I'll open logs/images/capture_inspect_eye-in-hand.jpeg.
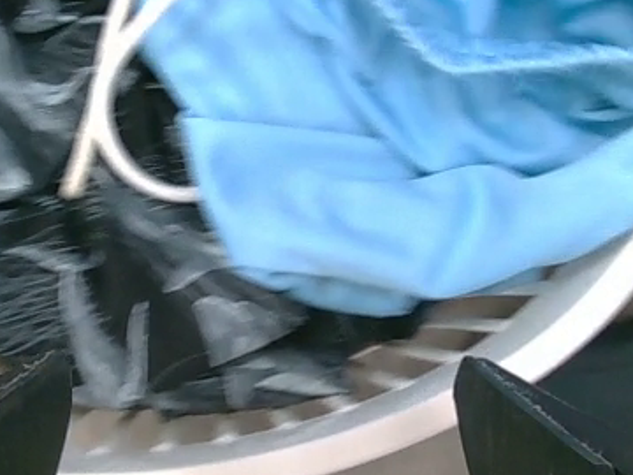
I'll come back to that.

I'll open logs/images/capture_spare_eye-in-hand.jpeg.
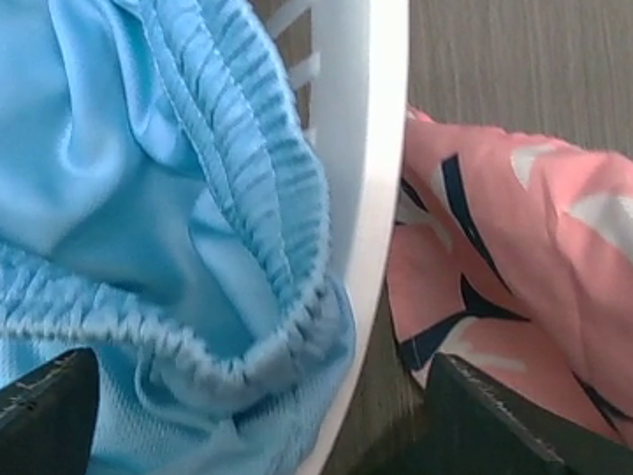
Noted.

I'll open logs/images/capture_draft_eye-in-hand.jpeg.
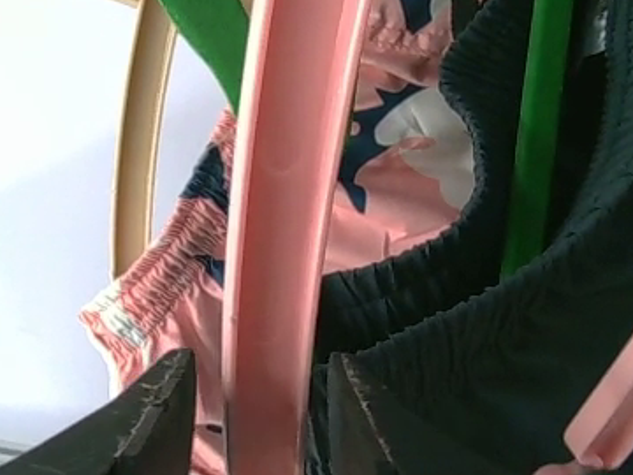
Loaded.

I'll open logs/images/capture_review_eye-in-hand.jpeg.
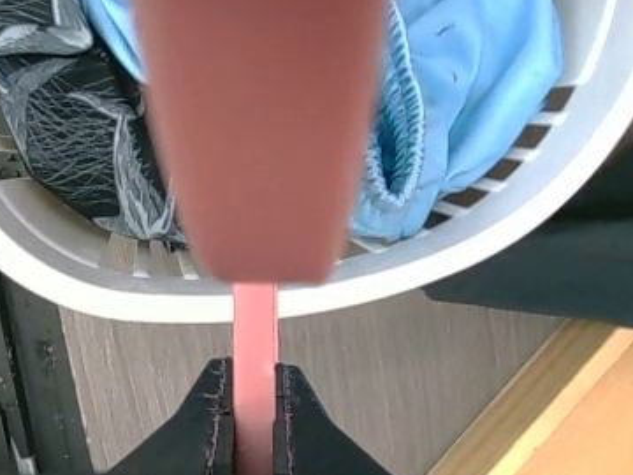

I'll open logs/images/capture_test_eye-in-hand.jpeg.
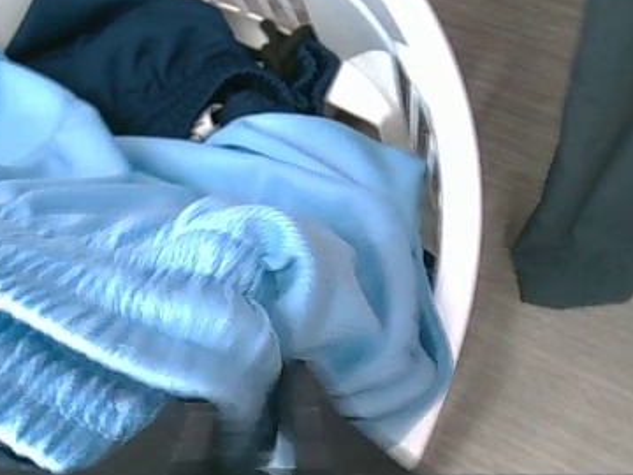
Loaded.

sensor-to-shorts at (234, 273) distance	14.4 cm.
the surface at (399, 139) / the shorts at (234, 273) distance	22.4 cm.
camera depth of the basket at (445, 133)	22.7 cm.
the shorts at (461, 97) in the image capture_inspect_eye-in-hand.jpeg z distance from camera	28.1 cm.
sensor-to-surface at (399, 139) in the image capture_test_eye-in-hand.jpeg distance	35.3 cm.
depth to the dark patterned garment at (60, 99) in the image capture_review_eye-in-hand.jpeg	29.7 cm.
